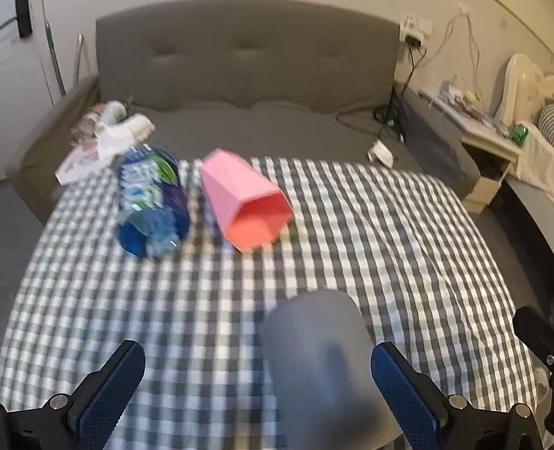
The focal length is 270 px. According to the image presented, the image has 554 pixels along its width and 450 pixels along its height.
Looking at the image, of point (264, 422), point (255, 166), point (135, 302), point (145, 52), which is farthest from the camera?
point (145, 52)

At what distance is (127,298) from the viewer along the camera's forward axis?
0.683ft

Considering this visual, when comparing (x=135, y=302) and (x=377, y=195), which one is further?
(x=377, y=195)

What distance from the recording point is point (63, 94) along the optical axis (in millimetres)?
796

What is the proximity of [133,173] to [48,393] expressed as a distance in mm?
211

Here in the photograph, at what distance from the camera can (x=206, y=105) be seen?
0.96 metres

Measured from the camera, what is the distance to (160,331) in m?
0.19

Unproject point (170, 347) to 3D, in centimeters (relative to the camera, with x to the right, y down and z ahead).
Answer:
(-8.2, 9.3, 18.5)

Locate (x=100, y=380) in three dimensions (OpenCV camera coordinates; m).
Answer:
(-0.057, 0.048, 0.064)

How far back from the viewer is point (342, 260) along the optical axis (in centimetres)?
26.3

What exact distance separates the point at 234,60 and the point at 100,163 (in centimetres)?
57.7

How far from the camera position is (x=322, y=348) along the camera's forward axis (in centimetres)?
13.3

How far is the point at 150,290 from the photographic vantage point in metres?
0.22

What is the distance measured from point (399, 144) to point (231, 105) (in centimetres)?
63.1

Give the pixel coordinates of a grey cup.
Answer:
[323,370]

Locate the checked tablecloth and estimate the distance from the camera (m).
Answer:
(223, 308), 0.215 m

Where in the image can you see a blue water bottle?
(149, 203)

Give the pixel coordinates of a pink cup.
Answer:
[246,201]

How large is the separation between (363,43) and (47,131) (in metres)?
1.12

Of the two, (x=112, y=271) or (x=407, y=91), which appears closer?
(x=112, y=271)

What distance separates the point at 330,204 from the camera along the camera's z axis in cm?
31.1
